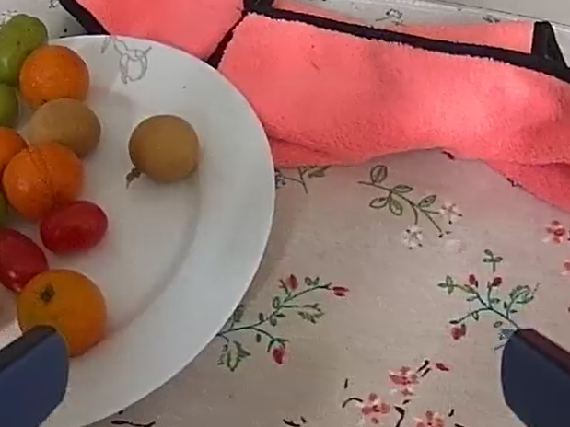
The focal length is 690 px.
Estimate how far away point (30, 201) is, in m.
0.255
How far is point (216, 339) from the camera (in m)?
0.248
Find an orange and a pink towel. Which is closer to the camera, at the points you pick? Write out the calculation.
Orange: at (61, 310), depth ≈ 21.9 cm
Pink towel: at (439, 116), depth ≈ 26.9 cm
Compare the depths: 21.9 < 26.9
Closer to the camera: orange
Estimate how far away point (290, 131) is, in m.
0.288
